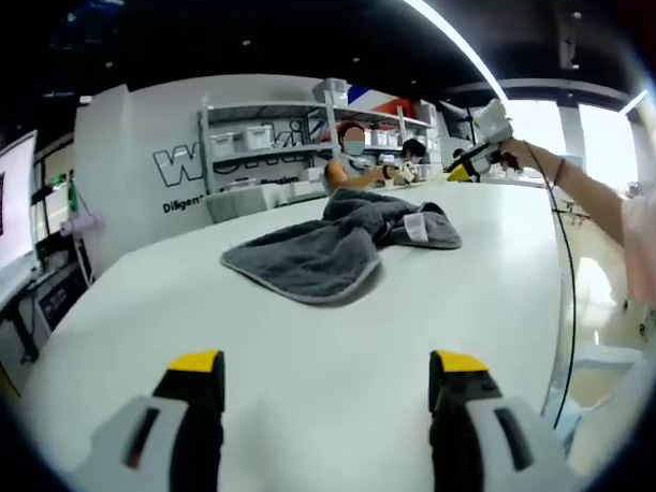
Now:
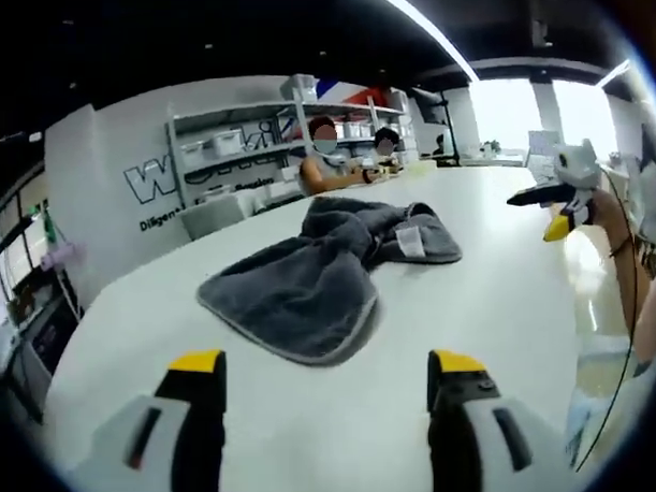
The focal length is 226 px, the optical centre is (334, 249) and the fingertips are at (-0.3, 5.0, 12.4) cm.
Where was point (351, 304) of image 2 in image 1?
[358, 262]
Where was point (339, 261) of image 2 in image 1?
[353, 235]
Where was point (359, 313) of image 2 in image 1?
[363, 268]
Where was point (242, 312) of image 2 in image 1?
[263, 268]
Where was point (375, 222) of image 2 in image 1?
[388, 210]
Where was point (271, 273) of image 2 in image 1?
[292, 245]
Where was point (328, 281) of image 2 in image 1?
[341, 248]
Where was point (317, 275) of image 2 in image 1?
[333, 246]
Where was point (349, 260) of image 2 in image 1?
[361, 233]
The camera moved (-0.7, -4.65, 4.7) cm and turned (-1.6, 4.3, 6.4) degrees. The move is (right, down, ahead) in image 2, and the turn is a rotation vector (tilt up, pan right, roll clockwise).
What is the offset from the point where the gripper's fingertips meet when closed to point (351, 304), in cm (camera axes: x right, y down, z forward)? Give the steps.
Match in image 1: (358, 262)
Lens distortion: small
Corrected for the turn = (358, 262) rotated by (1.6, -4.3, -6.4) degrees = (342, 254)
Parallax in y = 254 - 304 = -50 px
Pixels from centre = 254 - 249 = 5 px
Depth = (focal length * move down - pixels from centre * move ahead) / parallax = (226 * (-4.65) - 5 * 4.7) / (-50) = (-1050.9 - 23.5) / (-50) = -1074.4 / (-50) = 21.5 cm
Right of the camera = (x - centre x) * depth / focal length = (351 - 334) * 21.5 / 226 = 1.6 cm
Down from the camera = (y - centre y) * depth / focal length = (304 - 249) * 21.5 / 226 = 5.2 cm
Offset = (right, down, depth) - fingertips = (1.6, 5.2, 21.5) - (-0.3, 5.0, 12.4) = (1.9, 0.2, 9.1) cm
Would closing now pinch that exact spot? no
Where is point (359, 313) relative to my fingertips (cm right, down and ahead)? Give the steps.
Match in image 1: (363, 268)
Lens distortion: small
Corrected for the turn = (363, 268) rotated by (1.6, -4.3, -6.4) degrees = (347, 259)
Parallax in y = 259 - 313 = -54 px
Pixels from centre = 259 - 249 = 10 px
Depth = (focal length * move down - pixels from centre * move ahead) / parallax = (226 * (-4.65) - 10 * 4.7) / (-54) = (-1050.9 - 47) / (-54) = -1097.9 / (-54) = 20.3 cm
Right of the camera = (x - centre x) * depth / focal length = (359 - 334) * 20.3 / 226 = 2.2 cm
Down from the camera = (y - centre y) * depth / focal length = (313 - 249) * 20.3 / 226 = 5.7 cm
Offset = (right, down, depth) - fingertips = (2.2, 5.7, 20.3) - (-0.3, 5.0, 12.4) = (2.5, 0.7, 7.9) cm
Would closing now pinch that exact spot? no
